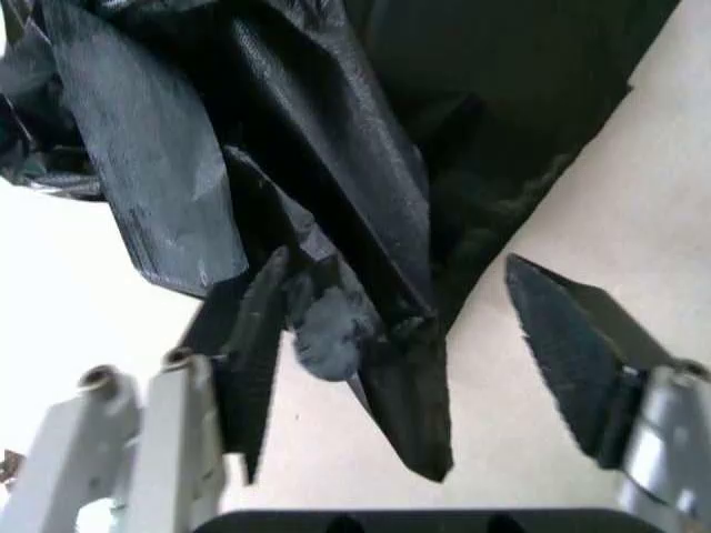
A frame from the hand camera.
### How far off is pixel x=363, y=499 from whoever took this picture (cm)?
Approx. 50.0 cm.

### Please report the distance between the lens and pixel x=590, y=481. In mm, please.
Approx. 441 mm.

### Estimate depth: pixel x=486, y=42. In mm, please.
Approx. 212 mm.

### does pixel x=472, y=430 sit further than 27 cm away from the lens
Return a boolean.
True

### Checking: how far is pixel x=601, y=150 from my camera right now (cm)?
Approx. 25.8 cm.

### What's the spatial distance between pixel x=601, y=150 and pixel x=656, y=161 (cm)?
Approx. 4.0 cm.

